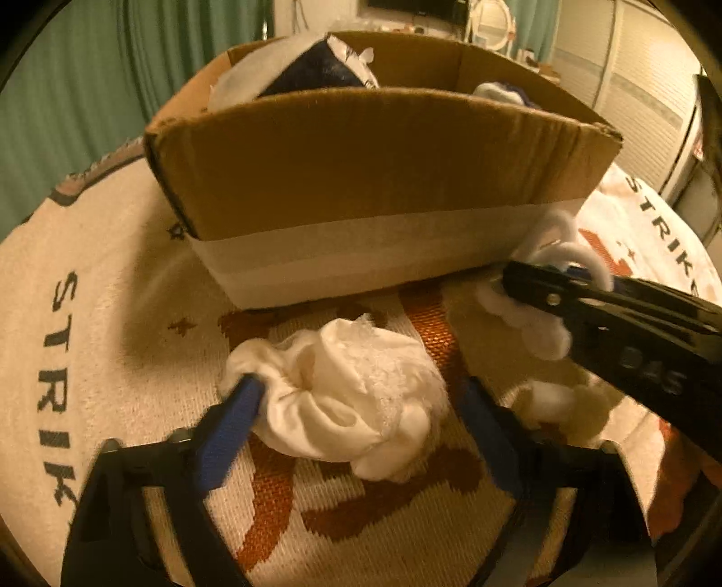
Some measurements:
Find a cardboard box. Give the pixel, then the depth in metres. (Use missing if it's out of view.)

(361, 167), 0.07 m

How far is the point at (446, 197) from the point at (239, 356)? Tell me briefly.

Measured point to point, the point at (446, 197) and the point at (239, 356) are 0.10 m apart.

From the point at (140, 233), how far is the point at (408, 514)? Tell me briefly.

The point at (140, 233) and the point at (408, 514) are 0.24 m apart.

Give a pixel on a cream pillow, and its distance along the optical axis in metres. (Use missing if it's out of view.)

missing

